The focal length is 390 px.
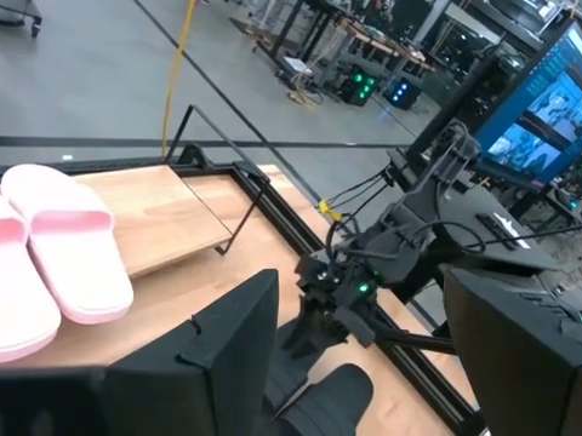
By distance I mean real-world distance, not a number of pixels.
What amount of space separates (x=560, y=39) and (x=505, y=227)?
58.8 centimetres

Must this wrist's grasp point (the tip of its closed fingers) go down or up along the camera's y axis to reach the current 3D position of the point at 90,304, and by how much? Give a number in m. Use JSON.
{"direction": "down", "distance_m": 0.077}

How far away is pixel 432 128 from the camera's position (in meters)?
1.21

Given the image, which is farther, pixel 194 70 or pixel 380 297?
pixel 194 70

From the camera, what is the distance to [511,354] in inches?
2.79

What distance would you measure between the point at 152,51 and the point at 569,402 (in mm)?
3658

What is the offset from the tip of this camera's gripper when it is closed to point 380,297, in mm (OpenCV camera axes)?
(182, 160, 767)

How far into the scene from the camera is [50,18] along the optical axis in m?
2.81

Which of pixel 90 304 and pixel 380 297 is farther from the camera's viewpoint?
pixel 380 297

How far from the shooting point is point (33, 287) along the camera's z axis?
0.44 meters

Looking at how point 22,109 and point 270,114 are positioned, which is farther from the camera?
point 270,114

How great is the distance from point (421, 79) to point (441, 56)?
392mm

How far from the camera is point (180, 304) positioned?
1.999 feet

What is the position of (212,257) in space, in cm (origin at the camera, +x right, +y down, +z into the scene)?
(-13.7, 7.0, 71.7)

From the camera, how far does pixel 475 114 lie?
1.15 meters

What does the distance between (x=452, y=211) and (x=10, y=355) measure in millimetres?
1023

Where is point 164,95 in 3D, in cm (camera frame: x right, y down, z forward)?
(-88.1, -86.5, 286.1)

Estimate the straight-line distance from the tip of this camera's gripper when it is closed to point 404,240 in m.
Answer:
0.41

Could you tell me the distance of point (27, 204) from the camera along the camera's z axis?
48.3cm

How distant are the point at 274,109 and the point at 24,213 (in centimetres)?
338.4

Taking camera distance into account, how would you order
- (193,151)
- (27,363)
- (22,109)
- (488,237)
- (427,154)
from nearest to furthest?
(27,363), (193,151), (488,237), (427,154), (22,109)

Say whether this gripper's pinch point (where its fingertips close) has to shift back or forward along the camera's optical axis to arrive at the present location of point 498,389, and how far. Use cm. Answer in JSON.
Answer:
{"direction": "back", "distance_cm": 3.2}

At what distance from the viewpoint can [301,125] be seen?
376.8cm

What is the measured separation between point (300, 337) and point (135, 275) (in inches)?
9.65

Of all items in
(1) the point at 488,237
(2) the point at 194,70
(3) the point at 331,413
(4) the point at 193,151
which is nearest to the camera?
(3) the point at 331,413

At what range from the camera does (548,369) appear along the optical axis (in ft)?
0.20

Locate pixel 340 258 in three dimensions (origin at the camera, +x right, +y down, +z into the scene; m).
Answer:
(0.065, 0.053, 0.511)
